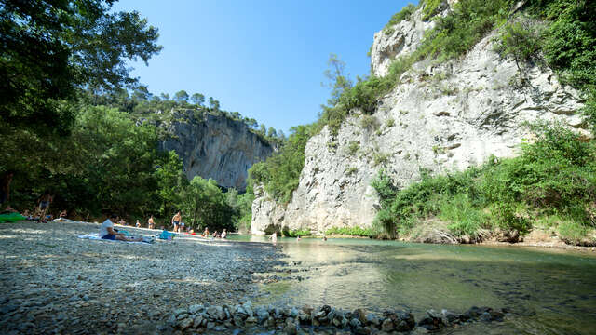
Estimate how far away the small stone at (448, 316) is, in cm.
367.6
